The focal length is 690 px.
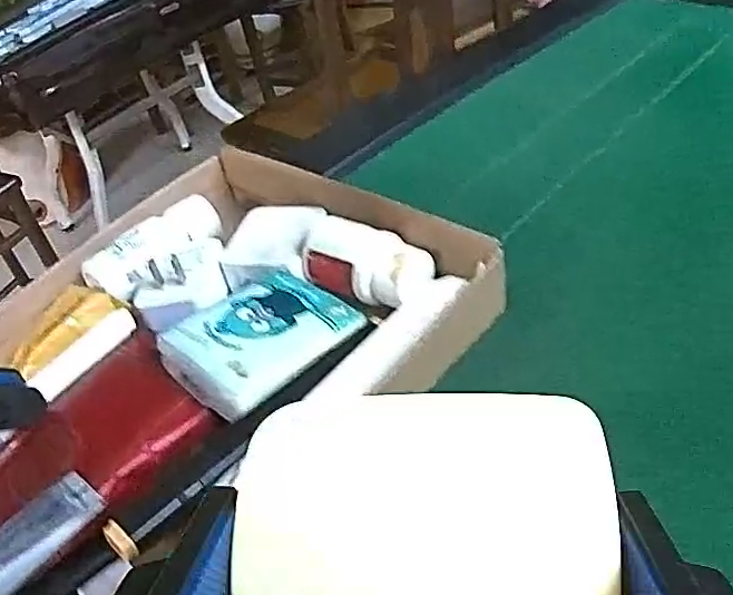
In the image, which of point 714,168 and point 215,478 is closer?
point 215,478

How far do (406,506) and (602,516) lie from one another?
31mm

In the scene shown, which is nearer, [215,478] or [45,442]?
[215,478]

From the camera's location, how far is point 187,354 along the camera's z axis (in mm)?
272

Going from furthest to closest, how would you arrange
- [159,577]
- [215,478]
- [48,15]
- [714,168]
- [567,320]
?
[48,15] > [714,168] > [567,320] > [215,478] > [159,577]

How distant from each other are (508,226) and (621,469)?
0.167 meters

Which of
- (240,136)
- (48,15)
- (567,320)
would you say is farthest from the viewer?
(48,15)

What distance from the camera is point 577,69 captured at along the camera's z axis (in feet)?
1.676

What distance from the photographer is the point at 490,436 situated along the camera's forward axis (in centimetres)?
11.0

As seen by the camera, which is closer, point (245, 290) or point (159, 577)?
point (159, 577)

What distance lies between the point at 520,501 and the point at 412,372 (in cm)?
16.2

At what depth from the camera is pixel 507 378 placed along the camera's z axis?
0.281 meters

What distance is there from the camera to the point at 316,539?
0.334ft

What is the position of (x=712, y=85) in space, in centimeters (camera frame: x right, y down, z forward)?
(25.5, -16.2, 44.7)

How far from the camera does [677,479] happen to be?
0.221m

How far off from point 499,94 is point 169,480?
38.8cm

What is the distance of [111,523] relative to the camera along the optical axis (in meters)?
0.209

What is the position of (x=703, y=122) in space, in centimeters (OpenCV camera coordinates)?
(22.4, -12.0, 40.9)

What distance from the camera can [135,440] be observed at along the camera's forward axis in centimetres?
25.8

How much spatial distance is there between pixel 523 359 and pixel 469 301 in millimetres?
36

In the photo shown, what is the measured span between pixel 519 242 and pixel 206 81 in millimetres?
1819

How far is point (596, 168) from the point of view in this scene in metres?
0.390

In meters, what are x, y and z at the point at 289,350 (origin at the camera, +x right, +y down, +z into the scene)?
(-0.031, 0.021, 0.274)
